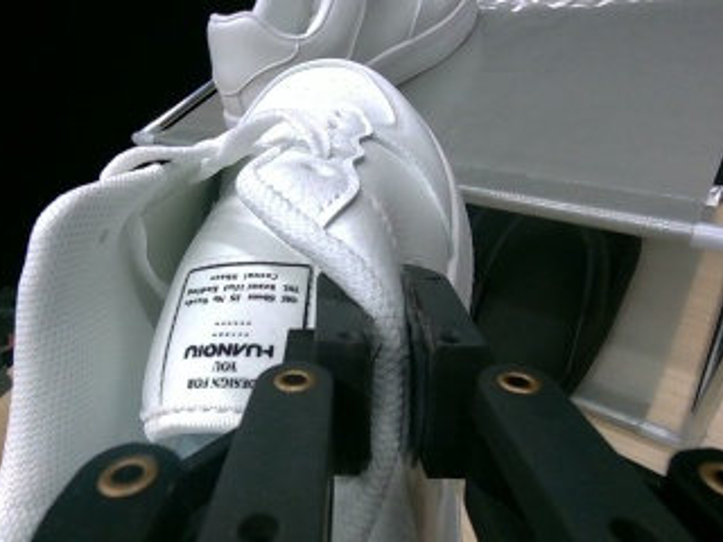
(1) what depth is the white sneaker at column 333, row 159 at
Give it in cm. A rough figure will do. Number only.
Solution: 12
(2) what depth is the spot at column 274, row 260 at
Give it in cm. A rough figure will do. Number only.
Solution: 11
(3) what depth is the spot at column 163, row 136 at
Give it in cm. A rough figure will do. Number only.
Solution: 43
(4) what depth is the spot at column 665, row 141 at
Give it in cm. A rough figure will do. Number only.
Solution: 26
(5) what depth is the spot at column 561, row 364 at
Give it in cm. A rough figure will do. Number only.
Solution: 35
